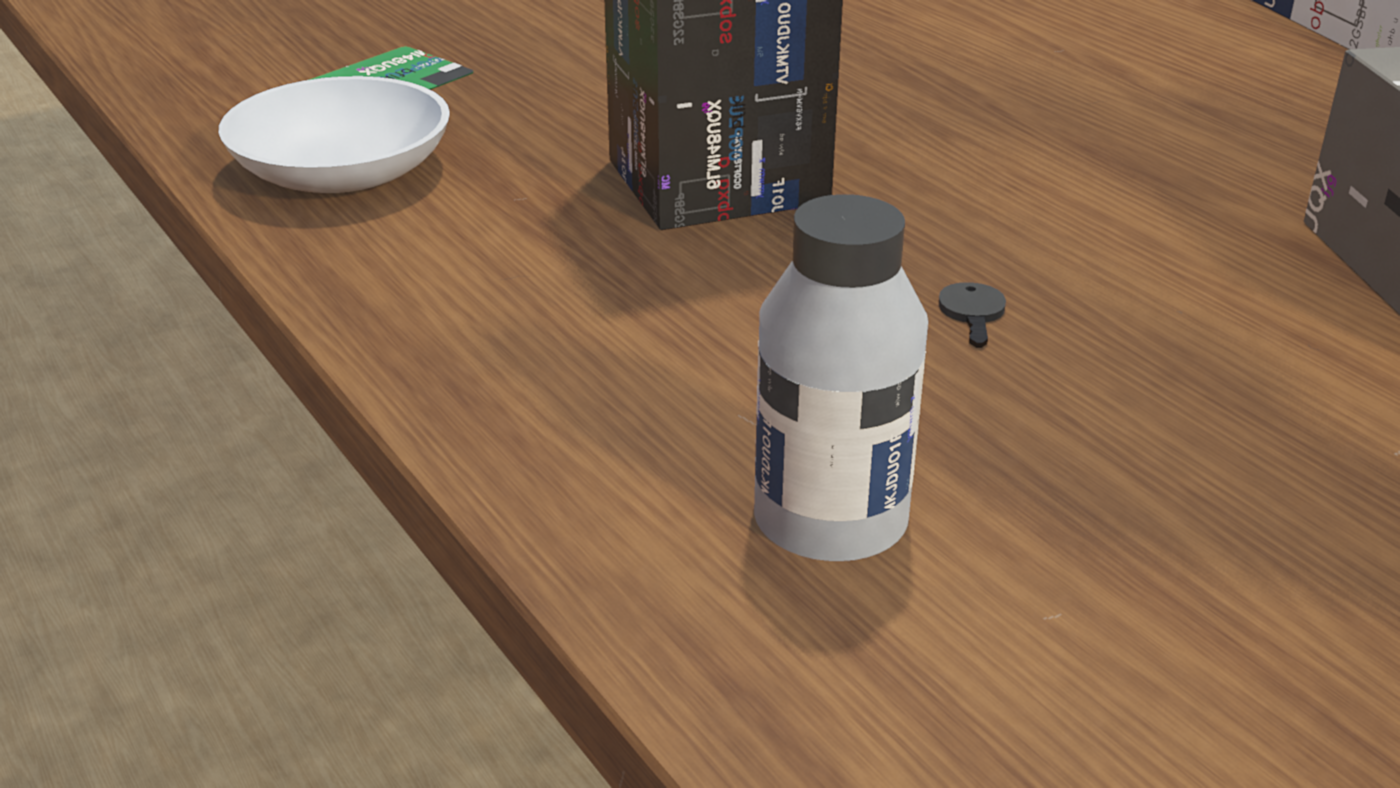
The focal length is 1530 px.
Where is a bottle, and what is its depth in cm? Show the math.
Position in the image: (839, 384)
Opposite edges: (822, 559), (854, 195)
Size in the image = √((854 − 822)² + (559 − 195)²) = 365 px
Physical size ≈ 10.7 cm
Depth = focal length × physical size / size in the image = 1530 × 10.7 / 365 = 44.9 cm
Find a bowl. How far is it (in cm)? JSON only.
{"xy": [335, 132], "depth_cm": 69.3}
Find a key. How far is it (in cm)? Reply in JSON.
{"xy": [973, 307], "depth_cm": 56.6}
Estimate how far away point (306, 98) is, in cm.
69.3
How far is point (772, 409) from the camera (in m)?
0.432
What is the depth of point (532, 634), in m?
0.429
